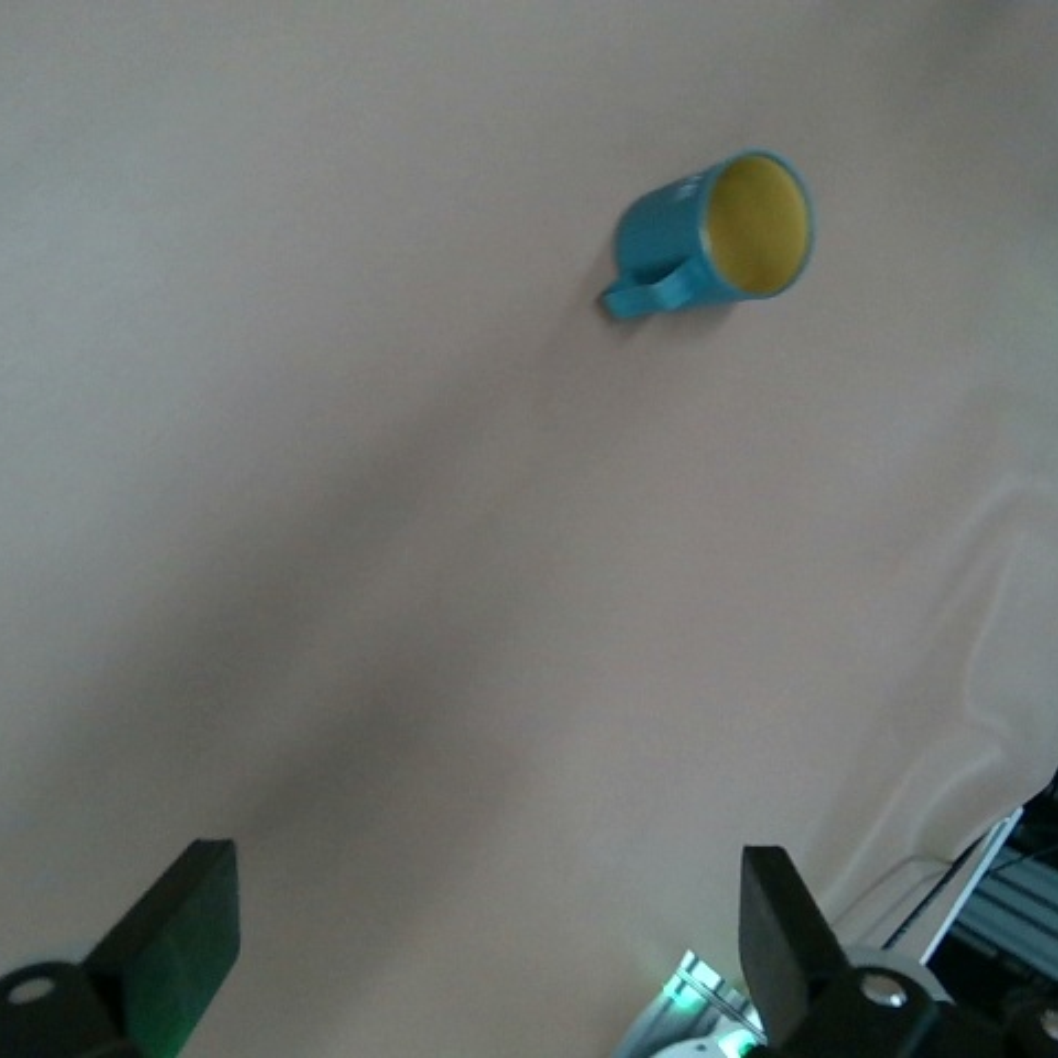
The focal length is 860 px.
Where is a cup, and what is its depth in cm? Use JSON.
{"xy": [748, 258], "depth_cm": 52.7}
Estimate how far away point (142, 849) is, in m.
0.459
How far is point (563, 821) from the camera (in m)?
0.582
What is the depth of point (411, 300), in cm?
49.0
